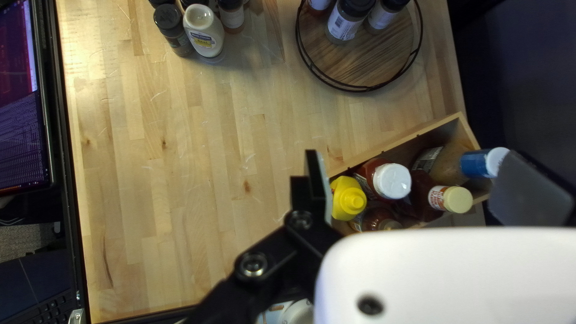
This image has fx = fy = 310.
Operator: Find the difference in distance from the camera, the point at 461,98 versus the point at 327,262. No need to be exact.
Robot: Roughly 55 cm farther from the camera.
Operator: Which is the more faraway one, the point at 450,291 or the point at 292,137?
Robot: The point at 292,137 is deeper.
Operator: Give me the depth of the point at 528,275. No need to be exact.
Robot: Around 7 cm.
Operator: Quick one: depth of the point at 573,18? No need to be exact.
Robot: 58 cm.
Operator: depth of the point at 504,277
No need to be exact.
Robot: Roughly 7 cm.
